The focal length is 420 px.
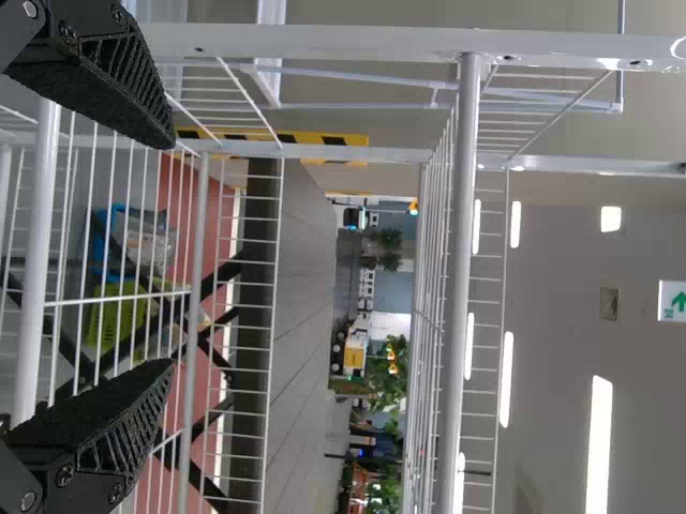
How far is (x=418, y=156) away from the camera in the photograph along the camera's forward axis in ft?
1.654
